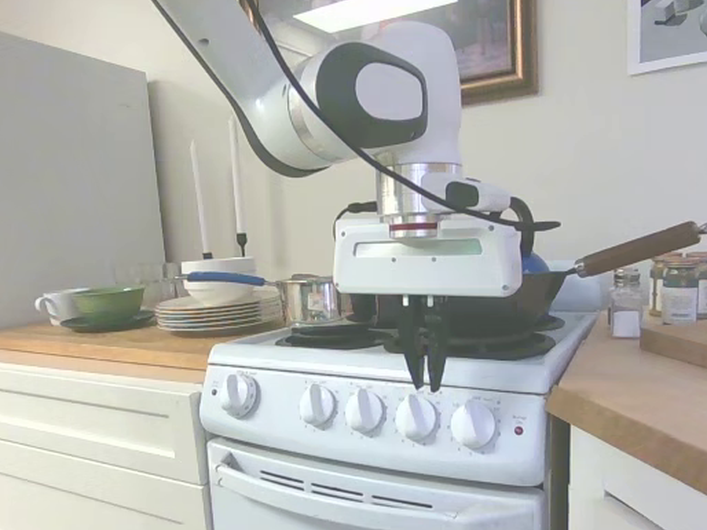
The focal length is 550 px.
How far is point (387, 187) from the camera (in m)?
0.517
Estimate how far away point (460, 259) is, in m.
0.514
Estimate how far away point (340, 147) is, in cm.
45.7
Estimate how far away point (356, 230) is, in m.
0.569
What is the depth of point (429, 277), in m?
0.532
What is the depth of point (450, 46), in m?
0.509
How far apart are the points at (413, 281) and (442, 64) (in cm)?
20.3
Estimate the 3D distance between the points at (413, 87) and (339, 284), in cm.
21.9
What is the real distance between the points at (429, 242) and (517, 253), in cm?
8.4
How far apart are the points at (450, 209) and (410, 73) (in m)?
0.121
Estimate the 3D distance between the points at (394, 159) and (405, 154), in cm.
1.2
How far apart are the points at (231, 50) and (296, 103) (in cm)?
9.5
